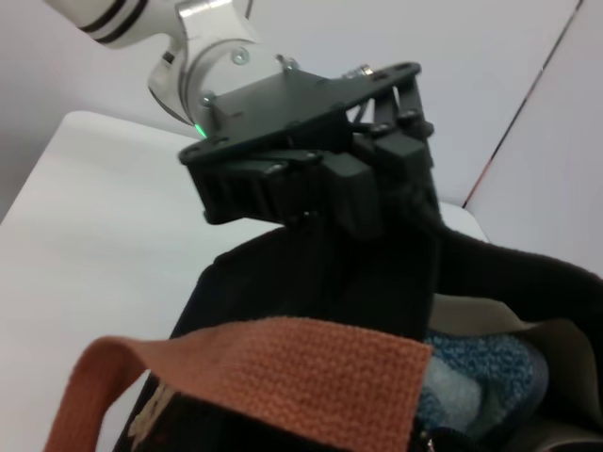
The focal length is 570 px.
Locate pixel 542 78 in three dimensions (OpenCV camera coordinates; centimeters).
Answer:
(30.6, -19.5, 75.3)

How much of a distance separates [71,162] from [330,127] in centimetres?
52.4

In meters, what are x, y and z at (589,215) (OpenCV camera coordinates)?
(0.316, -0.014, 0.647)

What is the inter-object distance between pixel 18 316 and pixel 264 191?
36.1cm

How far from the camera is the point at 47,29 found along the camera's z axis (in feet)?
2.22

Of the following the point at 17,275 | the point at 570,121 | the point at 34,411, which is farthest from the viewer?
the point at 570,121

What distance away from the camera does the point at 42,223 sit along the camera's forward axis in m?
0.54

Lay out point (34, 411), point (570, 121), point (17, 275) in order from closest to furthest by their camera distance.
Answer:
point (34, 411), point (17, 275), point (570, 121)

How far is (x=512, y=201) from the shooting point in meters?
0.78

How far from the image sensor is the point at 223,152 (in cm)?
17.4

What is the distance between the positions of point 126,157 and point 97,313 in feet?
0.84

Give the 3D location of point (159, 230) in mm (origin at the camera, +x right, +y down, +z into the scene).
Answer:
(-152, 3, 586)

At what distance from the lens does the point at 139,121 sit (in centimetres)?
75.0

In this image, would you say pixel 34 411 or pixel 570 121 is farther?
pixel 570 121

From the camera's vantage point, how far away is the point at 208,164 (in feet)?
0.58

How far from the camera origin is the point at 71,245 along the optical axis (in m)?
0.53

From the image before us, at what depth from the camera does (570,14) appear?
70.9cm

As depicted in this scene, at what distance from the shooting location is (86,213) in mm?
569

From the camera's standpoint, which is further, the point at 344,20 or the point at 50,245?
the point at 344,20

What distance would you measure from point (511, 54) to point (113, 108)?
20.13 inches

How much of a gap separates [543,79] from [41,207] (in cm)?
61.9

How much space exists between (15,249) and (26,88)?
301mm

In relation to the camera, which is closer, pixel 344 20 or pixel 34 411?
pixel 34 411
